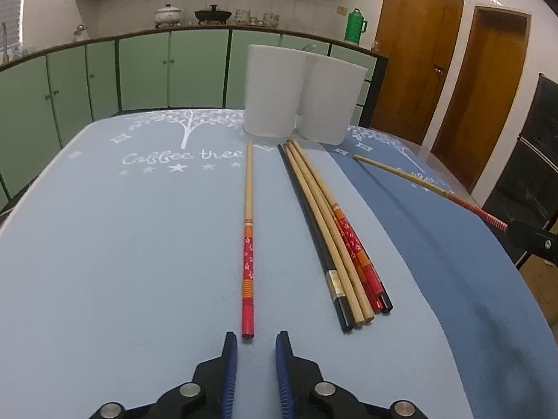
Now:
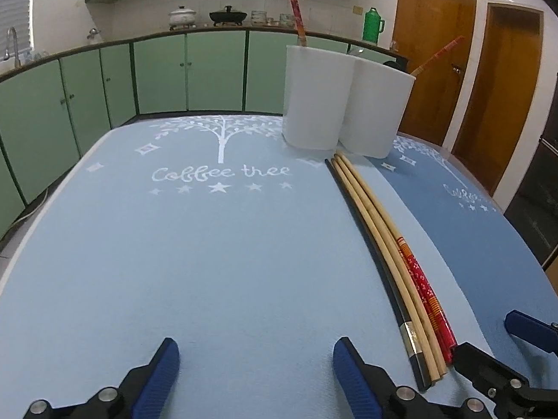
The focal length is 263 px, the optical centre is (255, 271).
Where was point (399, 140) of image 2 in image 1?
[360, 130]
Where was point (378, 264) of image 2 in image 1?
[310, 226]
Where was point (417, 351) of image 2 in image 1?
[339, 295]
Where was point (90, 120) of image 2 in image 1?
[73, 115]
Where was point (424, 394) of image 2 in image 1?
[348, 339]
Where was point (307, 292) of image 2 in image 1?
[240, 245]
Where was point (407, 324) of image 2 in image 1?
[331, 272]
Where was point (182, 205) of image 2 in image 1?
[144, 181]
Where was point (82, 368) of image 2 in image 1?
[51, 304]
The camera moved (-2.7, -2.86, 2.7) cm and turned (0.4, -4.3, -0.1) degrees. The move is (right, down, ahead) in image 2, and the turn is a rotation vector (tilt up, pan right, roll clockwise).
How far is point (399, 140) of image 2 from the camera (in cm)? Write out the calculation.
Match in image 1: (360, 130)
Lens distortion: too large to triangulate
Depth by eye ≈ 35.5 cm
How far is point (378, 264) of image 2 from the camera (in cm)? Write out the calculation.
Match in image 1: (310, 226)
Lens distortion: too large to triangulate
Depth by eye ≈ 16.5 cm
